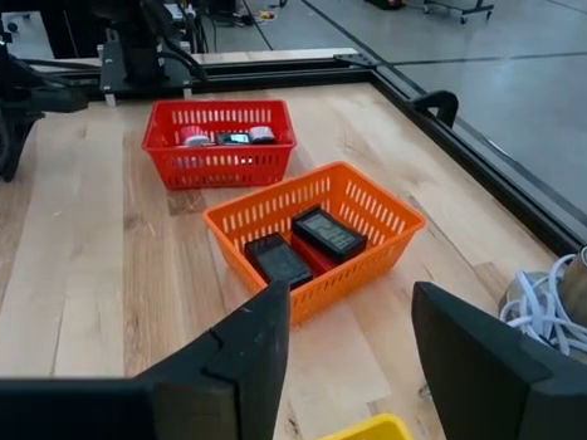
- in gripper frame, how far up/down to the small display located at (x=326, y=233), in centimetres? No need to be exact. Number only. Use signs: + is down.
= 7
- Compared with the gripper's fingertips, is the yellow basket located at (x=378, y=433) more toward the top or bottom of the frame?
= Bottom
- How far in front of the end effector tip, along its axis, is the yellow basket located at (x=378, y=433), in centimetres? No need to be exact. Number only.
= 7
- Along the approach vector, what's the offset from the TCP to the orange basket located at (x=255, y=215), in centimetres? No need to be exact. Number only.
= 25
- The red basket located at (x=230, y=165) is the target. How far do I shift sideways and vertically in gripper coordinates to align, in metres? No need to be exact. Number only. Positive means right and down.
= (-0.10, 0.03)
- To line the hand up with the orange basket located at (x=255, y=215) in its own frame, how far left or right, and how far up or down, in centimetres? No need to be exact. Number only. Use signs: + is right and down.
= (-6, 6)
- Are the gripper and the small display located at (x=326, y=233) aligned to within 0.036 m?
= No
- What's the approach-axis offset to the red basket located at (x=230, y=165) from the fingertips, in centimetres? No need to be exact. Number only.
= 33
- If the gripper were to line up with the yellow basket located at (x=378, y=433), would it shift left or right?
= right
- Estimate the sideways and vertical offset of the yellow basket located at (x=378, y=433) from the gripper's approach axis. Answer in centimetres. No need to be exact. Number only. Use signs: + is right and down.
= (2, 12)
